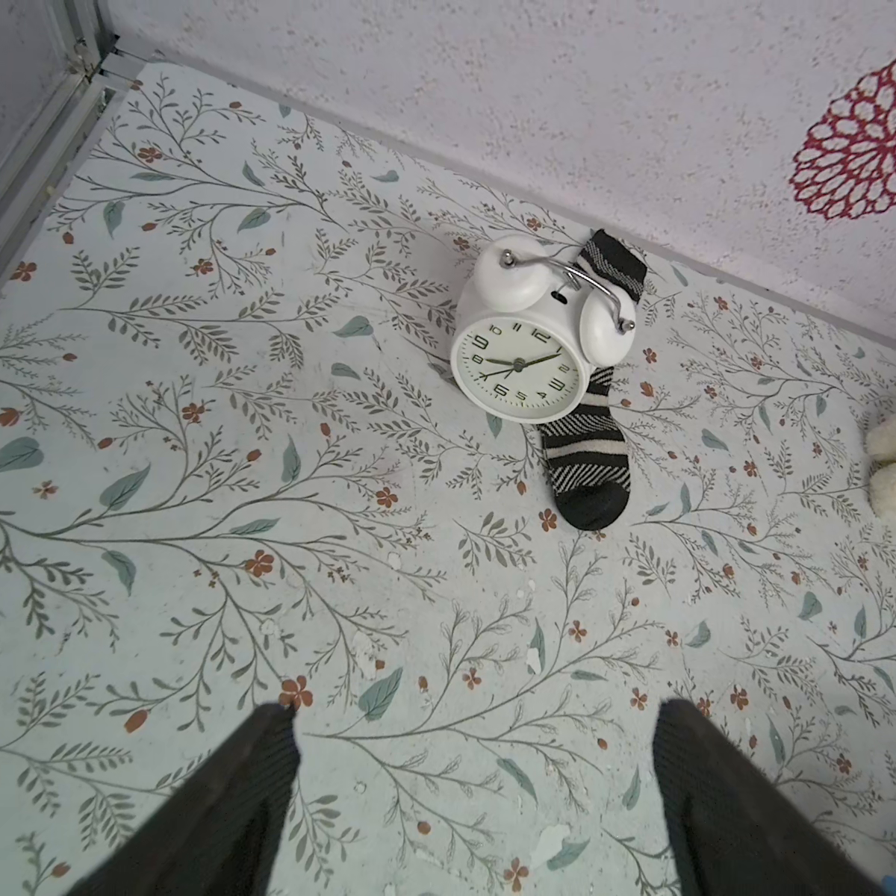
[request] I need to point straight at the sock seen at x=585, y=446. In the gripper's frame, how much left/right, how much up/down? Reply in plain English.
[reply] The sideways and vertical offset from the gripper's axis to the sock seen at x=585, y=446 is 80 millimeters right and 100 millimeters down.
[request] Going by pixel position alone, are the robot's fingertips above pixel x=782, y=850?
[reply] Yes.
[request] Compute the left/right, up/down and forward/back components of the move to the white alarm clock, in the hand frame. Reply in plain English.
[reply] The move that takes the tool tip to the white alarm clock, in its own frame, is 36 millimeters right, 8 millimeters up and 254 millimeters forward.
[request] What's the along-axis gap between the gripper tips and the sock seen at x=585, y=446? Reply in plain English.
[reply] Projected onto the approach axis, the distance from the fingertips to the sock seen at x=585, y=446 comes to 308 millimeters.
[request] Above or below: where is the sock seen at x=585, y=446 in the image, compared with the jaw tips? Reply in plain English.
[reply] The sock seen at x=585, y=446 appears above the jaw tips in the image.
